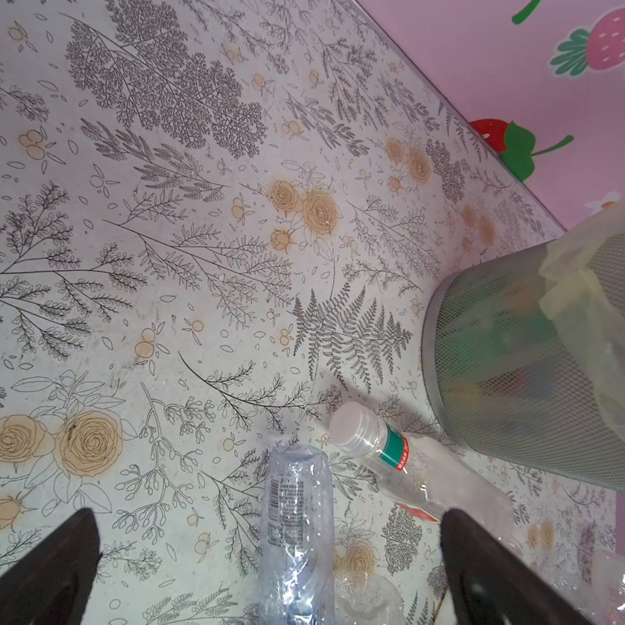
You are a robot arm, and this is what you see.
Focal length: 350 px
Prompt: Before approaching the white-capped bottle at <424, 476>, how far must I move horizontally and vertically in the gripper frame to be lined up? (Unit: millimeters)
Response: right: 128 millimeters, then down: 157 millimeters

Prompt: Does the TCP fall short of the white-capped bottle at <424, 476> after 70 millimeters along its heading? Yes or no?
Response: yes

